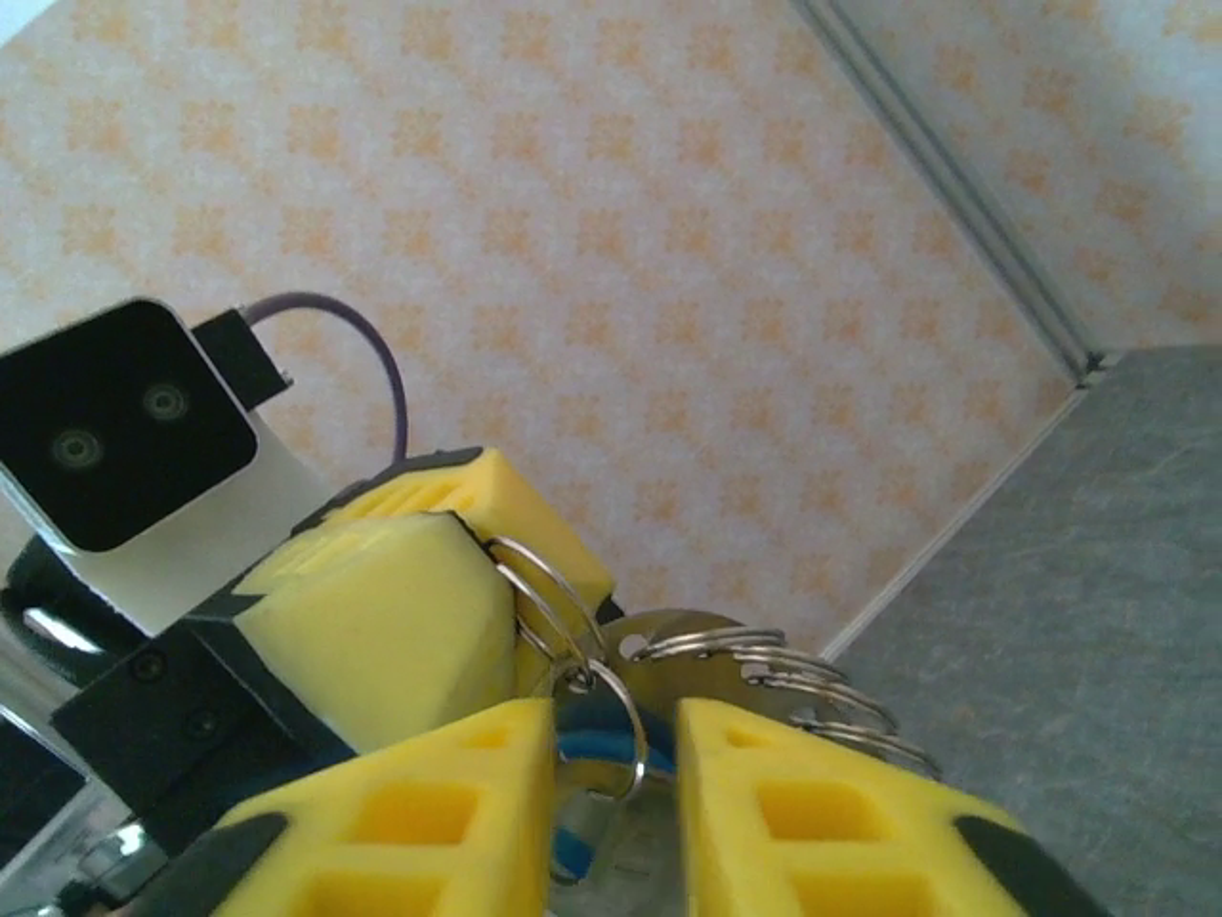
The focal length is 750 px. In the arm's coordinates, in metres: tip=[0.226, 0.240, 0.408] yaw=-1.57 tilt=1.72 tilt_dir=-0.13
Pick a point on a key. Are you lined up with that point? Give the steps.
Key: pixel (596, 736)
Where the gripper would land, going straight down: below the image
Offset right in the image ≈ -0.007 m
Offset up in the image ≈ 0.009 m
Image right, in the arm's axes = (cos(yaw), sin(yaw)) = (cos(-1.57), sin(-1.57)) = (0.001, -1.000)
Image up, in the arm's axes = (-sin(yaw), cos(yaw)) = (1.000, 0.001)
Move = offset right * image right + offset up * image up = -0.007 * (0.001, -1.000) + 0.009 * (1.000, 0.001) = (0.009, 0.007) m
Goal = tip + move = (0.226, 0.240) + (0.009, 0.007) = (0.235, 0.247) m
Distance to move = sqrt(0.009^2 + 0.007^2) = 0.011 m
Lined up (within 0.02 m)? 0.011 < 0.02, so yes
